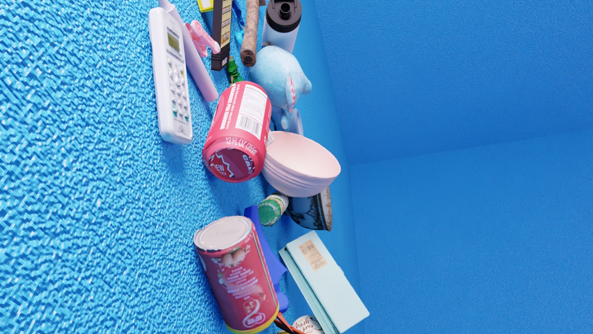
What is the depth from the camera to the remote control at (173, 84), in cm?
42.9
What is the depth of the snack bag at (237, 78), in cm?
68.1
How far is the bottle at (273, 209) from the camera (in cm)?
73.4
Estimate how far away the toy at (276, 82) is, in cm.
81.3
